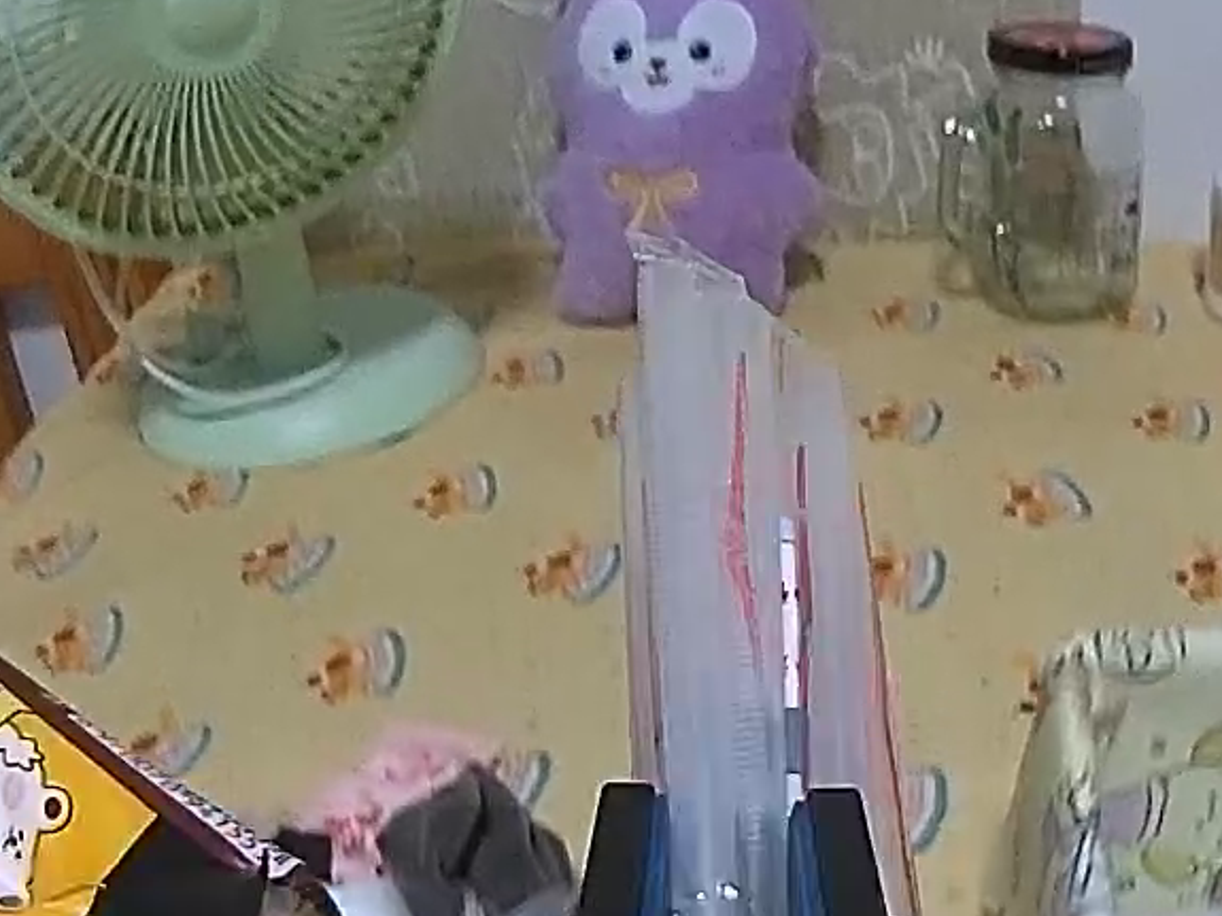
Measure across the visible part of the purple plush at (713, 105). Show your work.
Actual size ≈ 12.0 cm
Opposite edges: (562, 114), (800, 101)
Apparent size = √((800 − 562)² + (114 − 101)²) = 238 px
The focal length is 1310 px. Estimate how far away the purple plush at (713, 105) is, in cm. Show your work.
Distance from the camera = focal length × actual size ÷ apparent size = 1310 × 12.0 ÷ 238 = 66.1 cm
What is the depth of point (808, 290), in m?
0.70
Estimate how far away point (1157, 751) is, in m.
0.27
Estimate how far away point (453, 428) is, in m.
0.59
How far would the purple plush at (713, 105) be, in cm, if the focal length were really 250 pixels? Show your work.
Distance from the camera = focal length × actual size ÷ apparent size = 250 × 12.0 ÷ 238 = 12.6 cm
